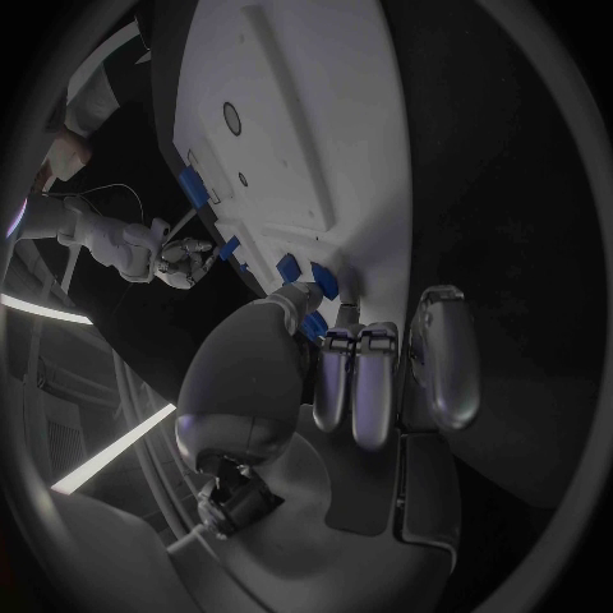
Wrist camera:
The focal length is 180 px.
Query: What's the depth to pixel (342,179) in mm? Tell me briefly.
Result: Approximately 85 mm.
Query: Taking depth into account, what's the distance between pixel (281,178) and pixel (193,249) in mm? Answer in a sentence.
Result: I'd say 389 mm.
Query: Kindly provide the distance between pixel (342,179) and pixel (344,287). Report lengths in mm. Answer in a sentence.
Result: It's about 66 mm.
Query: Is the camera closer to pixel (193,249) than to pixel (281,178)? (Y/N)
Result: N
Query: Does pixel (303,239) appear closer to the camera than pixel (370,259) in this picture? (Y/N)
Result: N
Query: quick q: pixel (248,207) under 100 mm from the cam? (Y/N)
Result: N
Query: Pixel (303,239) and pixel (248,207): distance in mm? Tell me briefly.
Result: Somewhere around 96 mm.
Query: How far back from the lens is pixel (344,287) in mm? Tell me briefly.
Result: Approximately 133 mm.
